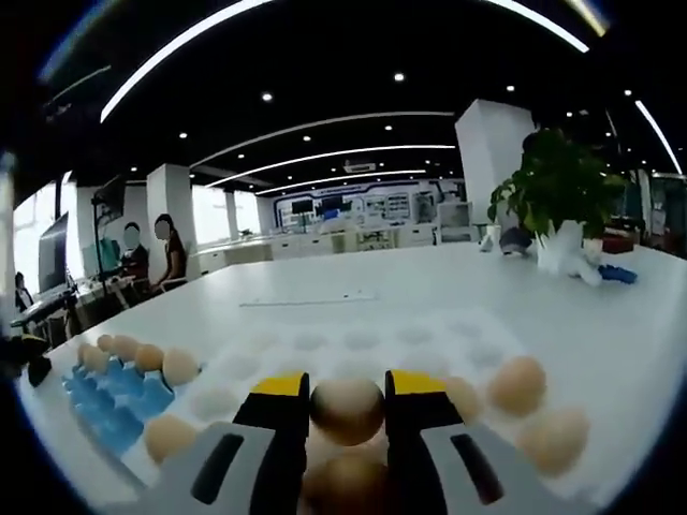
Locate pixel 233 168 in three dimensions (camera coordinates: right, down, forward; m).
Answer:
(-3.119, -2.681, 5.257)

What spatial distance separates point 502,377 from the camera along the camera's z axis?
0.11 metres

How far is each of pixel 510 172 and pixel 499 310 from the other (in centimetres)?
331.5

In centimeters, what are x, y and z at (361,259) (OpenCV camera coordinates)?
(5.2, -2.8, 83.9)

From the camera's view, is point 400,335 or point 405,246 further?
point 405,246

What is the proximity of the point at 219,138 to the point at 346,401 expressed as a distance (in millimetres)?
4721

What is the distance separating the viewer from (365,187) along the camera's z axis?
587.2 centimetres

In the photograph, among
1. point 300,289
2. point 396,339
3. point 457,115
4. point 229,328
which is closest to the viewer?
point 396,339

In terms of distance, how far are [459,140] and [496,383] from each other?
4393mm

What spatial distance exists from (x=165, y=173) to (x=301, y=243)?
3.35 metres

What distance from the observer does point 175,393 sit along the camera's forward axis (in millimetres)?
129

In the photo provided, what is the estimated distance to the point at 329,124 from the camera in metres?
3.88

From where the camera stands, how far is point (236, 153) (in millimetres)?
4384

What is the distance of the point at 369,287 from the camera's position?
1.644 ft

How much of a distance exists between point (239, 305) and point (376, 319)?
31.2 centimetres

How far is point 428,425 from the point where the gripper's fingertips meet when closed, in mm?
73

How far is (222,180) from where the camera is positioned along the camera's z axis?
5.23m

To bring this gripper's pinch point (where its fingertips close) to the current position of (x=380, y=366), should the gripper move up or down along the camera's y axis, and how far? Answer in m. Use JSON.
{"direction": "down", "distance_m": 0.027}

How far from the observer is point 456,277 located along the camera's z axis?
48.6 centimetres

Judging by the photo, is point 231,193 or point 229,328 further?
point 231,193

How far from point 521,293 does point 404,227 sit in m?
2.43

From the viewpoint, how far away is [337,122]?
3.83m

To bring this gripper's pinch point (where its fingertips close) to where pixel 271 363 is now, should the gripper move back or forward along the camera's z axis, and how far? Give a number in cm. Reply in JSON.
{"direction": "forward", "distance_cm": 6.2}

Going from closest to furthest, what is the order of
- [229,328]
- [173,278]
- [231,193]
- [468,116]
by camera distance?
[229,328] → [173,278] → [468,116] → [231,193]

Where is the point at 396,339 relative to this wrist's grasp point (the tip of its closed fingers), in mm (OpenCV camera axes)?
(38, 17, 87)

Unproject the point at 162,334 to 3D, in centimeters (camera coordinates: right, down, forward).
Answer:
(-35.5, 13.0, 31.5)

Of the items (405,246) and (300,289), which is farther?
(405,246)
